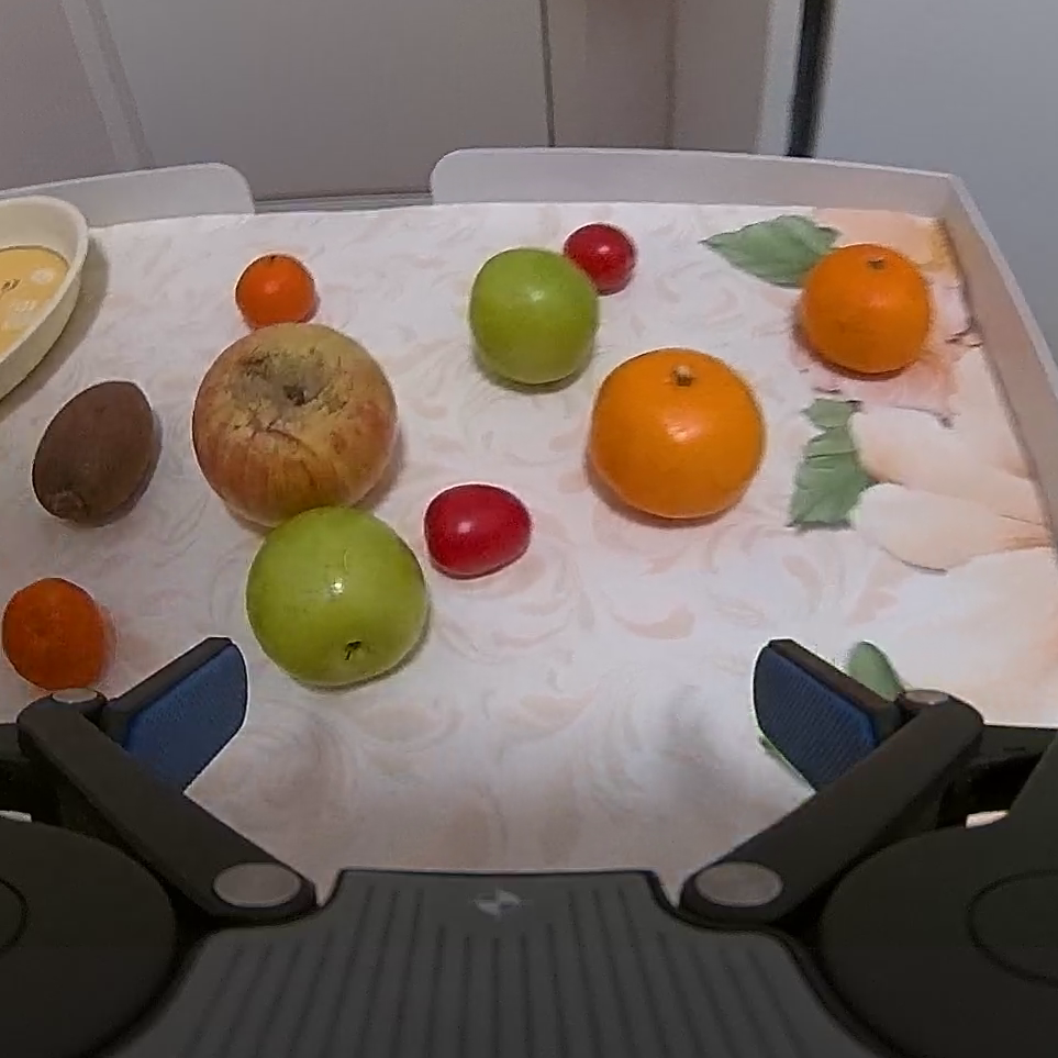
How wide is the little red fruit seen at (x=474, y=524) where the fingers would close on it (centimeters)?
About 3.5 cm
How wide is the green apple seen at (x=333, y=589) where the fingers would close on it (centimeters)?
About 5.4 cm
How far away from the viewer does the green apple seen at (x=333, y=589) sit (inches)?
About 9.0 in
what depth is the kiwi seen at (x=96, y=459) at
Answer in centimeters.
About 29.0 cm
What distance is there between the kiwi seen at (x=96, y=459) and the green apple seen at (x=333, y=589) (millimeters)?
About 129 mm
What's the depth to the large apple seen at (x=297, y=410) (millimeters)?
About 260 mm
